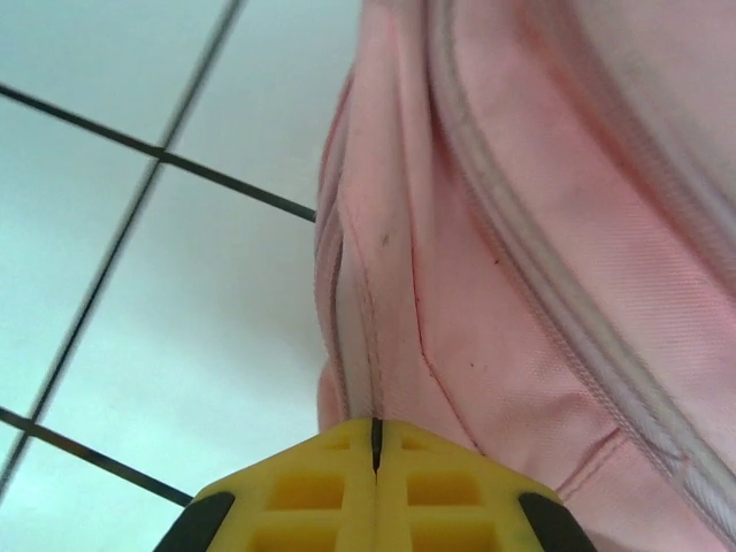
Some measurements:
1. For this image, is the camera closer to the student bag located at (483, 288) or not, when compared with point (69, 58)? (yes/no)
Yes.
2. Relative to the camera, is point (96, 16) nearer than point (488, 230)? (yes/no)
No.
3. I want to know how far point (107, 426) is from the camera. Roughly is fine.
Point (107, 426) has a depth from the camera of 6 in.
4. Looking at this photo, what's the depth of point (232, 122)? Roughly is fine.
In this image, the depth of point (232, 122) is roughly 6 in.
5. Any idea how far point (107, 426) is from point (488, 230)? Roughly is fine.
Between point (107, 426) and point (488, 230), the distance is 5 in.
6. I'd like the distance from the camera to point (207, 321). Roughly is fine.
The distance between the camera and point (207, 321) comes out to 6 in.
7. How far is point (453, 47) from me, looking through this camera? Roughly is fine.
The depth of point (453, 47) is 5 in.
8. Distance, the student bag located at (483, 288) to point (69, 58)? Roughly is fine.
The direct distance between the student bag located at (483, 288) and point (69, 58) works out to 7 in.
